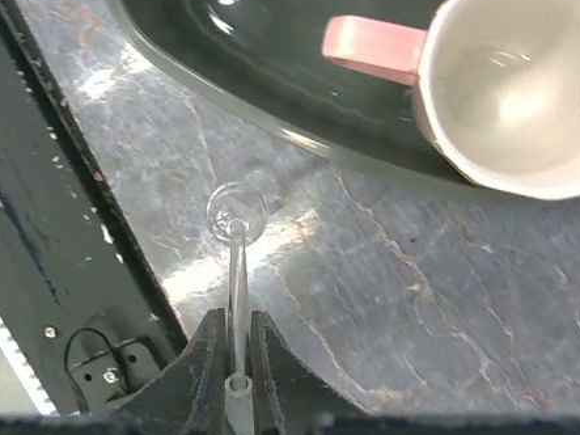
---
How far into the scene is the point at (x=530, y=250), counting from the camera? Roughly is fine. 30 cm
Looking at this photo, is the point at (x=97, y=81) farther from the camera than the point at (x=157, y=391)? yes
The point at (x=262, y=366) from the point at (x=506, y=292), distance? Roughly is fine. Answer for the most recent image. 24 cm
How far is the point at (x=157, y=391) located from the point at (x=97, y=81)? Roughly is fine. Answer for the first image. 27 cm
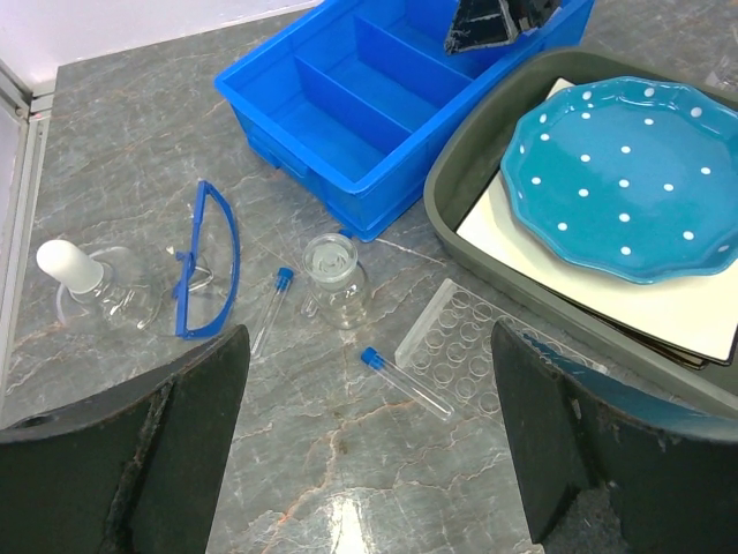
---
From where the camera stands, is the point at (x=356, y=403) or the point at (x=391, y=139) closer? the point at (x=356, y=403)
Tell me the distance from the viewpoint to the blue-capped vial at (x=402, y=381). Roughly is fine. 36 cm
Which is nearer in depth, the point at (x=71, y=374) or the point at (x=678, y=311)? the point at (x=678, y=311)
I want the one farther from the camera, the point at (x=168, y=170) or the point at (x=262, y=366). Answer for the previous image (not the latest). the point at (x=168, y=170)
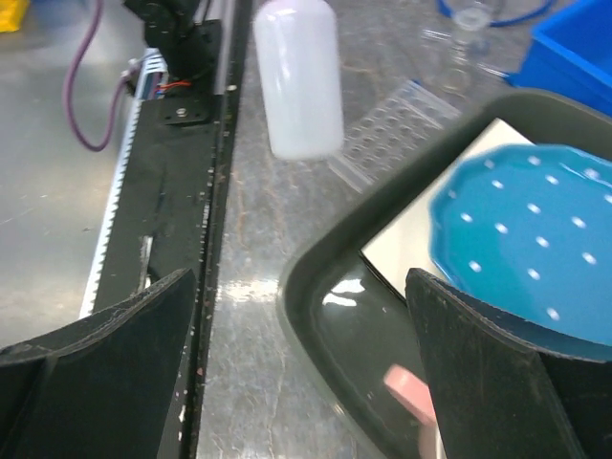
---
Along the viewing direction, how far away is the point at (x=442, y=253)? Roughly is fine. 31 cm
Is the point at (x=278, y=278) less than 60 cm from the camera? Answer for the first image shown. yes
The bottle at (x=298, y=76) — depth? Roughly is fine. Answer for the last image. 25 cm
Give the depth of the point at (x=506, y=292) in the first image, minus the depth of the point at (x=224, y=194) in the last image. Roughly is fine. -14 cm
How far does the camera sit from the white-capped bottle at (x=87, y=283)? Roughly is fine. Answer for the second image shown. 35 cm
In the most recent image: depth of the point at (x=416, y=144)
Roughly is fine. 39 cm
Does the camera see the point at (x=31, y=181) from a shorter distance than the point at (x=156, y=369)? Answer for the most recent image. no
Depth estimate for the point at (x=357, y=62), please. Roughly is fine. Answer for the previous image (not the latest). 52 cm
